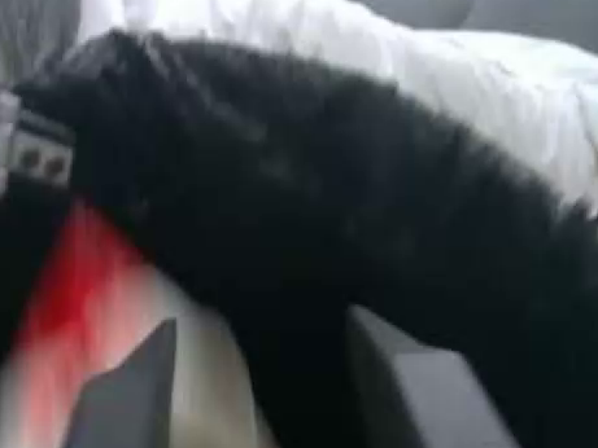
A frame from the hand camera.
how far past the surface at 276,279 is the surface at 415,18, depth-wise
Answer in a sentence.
The distance from the camera to the surface at 415,18 minus the distance to the surface at 276,279 comes out to 53.0 inches.

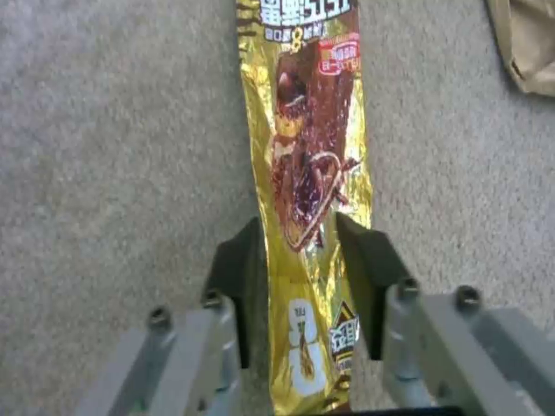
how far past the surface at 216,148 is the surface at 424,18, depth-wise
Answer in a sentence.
The distance from the camera to the surface at 424,18 minus the distance to the surface at 216,148 comes out to 1.9 inches.

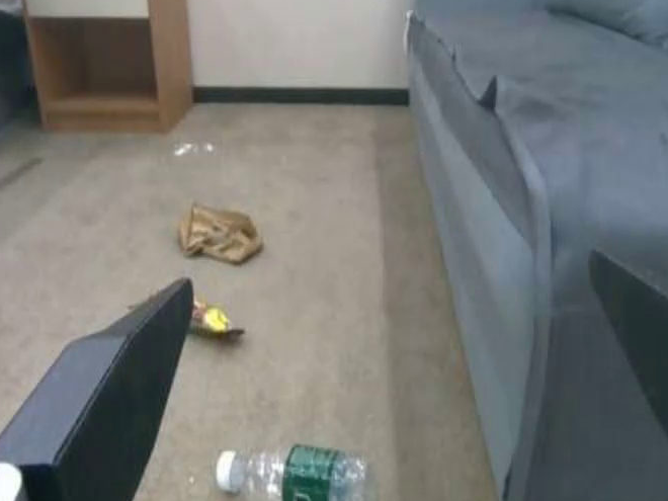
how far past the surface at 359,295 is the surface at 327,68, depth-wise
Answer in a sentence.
The distance from the camera to the surface at 327,68 minus the distance to the surface at 359,295 comes out to 37.9 inches.

